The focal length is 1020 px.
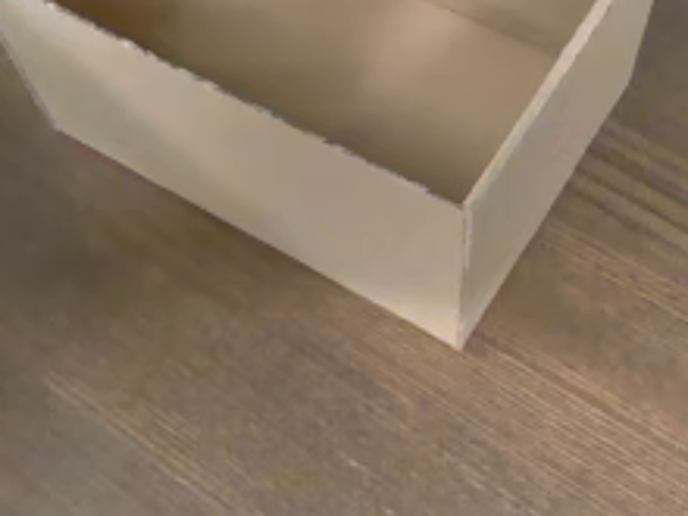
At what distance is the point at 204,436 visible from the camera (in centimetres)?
35.8

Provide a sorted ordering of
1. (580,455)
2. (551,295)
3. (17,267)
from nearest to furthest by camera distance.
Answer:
(580,455) < (551,295) < (17,267)

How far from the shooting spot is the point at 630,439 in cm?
34.3

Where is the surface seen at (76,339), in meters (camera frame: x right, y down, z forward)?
(-0.100, 0.031, 0.379)

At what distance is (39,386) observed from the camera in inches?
14.68

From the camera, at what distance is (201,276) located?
385mm

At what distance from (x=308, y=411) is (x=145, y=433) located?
59mm

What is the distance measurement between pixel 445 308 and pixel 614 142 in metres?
0.109

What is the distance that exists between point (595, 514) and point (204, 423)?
0.138m

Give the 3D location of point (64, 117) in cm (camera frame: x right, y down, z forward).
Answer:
(-11.1, -5.6, 40.3)

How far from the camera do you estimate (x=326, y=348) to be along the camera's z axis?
369mm

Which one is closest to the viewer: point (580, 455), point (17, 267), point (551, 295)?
point (580, 455)

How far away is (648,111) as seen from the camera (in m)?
0.398

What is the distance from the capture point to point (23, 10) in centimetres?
33.0

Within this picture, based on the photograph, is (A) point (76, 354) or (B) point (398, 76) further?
(B) point (398, 76)

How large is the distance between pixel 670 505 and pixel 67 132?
27.1 cm

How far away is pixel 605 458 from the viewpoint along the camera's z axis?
34.2 cm

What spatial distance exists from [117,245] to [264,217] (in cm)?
6.8

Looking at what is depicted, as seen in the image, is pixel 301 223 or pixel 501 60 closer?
pixel 301 223

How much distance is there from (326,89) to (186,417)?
0.146m

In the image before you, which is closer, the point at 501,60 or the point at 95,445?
the point at 95,445

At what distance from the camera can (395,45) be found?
1.389 ft

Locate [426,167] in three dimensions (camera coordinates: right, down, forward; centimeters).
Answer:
(3.2, -3.5, 39.6)
